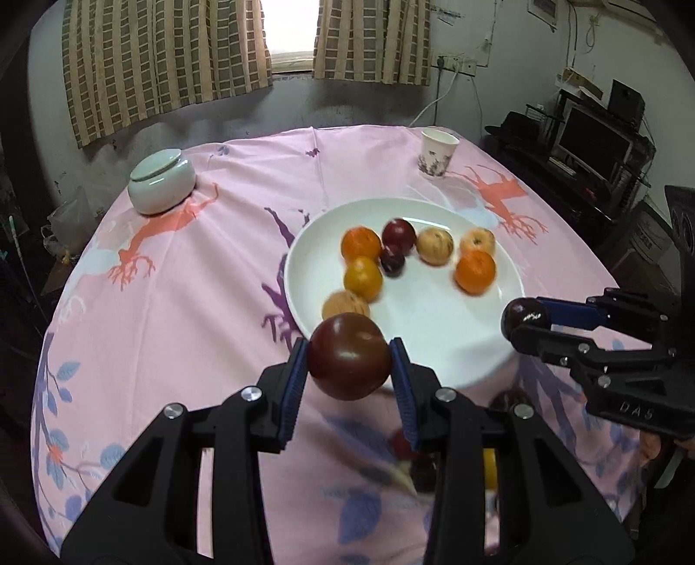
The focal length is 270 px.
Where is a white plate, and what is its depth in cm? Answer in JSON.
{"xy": [435, 322], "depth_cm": 25.1}
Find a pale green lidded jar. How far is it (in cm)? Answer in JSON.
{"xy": [161, 181], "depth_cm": 34.3}
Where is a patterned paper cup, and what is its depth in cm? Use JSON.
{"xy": [437, 152], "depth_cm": 40.7}
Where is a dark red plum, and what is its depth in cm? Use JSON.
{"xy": [350, 363], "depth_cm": 10.1}
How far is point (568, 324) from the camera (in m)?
0.137
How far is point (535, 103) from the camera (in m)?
0.953
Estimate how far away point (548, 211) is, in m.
0.394
